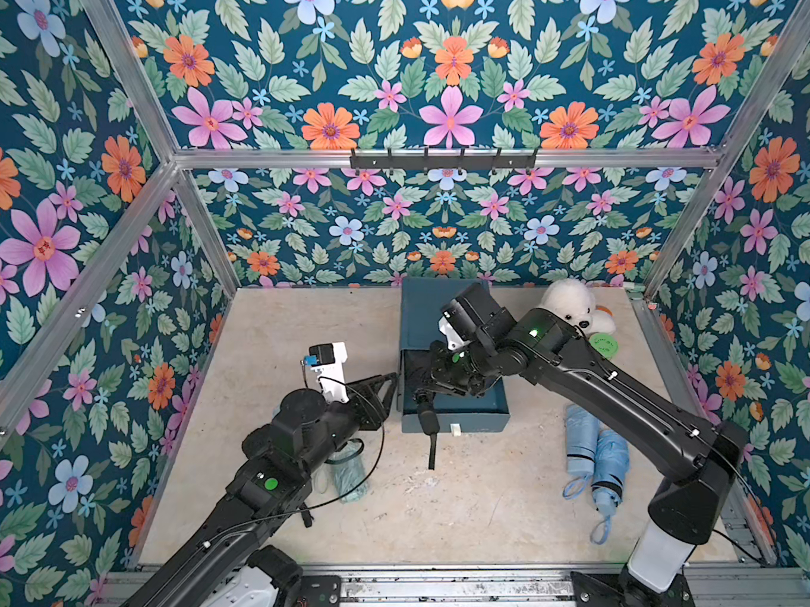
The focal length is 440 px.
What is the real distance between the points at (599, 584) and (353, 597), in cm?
42.3
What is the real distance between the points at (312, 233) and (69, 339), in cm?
59.1
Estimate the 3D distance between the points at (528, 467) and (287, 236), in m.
0.810
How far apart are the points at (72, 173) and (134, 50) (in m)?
0.276
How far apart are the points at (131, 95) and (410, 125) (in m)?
0.538
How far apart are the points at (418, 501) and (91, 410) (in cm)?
60.9
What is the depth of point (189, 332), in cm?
106.4
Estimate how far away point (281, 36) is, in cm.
77.8
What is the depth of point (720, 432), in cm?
45.5
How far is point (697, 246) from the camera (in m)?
1.068
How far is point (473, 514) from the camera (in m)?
0.845
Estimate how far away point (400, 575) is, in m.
0.784
